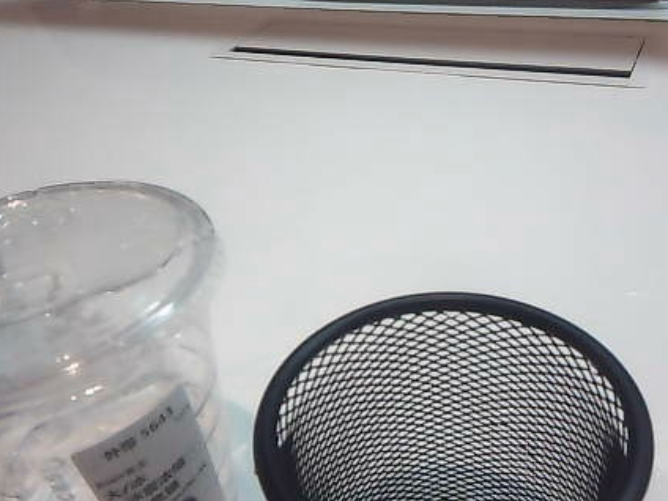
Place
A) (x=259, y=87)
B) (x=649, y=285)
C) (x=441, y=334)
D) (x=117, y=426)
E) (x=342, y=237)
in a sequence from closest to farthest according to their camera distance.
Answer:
(x=117, y=426), (x=441, y=334), (x=649, y=285), (x=342, y=237), (x=259, y=87)

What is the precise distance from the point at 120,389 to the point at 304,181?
311mm

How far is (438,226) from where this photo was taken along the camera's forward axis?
0.412m

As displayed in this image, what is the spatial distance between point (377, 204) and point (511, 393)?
244mm

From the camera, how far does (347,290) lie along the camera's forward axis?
0.371m

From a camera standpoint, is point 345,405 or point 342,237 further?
point 342,237

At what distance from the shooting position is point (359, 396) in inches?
8.33

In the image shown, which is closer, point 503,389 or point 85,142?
point 503,389

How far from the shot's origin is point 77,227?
0.203 metres

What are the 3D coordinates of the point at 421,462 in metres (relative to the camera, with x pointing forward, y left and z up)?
(0.234, -0.029, -0.069)

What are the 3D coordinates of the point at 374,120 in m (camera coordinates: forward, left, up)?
(0.540, -0.030, 0.098)

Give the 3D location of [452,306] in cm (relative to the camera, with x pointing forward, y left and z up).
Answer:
(20.3, -3.4, -1.6)

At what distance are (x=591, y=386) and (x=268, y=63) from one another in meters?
0.547

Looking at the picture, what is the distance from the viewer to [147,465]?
0.195 meters

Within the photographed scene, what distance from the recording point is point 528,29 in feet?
2.169

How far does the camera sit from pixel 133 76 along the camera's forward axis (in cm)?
67.8

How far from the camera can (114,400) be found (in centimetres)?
17.6

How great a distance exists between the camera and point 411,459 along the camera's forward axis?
0.764 feet

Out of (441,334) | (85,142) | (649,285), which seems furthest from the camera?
(85,142)

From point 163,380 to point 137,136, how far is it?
0.414m

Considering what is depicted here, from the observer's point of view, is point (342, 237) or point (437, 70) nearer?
point (342, 237)

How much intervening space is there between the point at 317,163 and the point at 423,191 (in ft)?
0.279
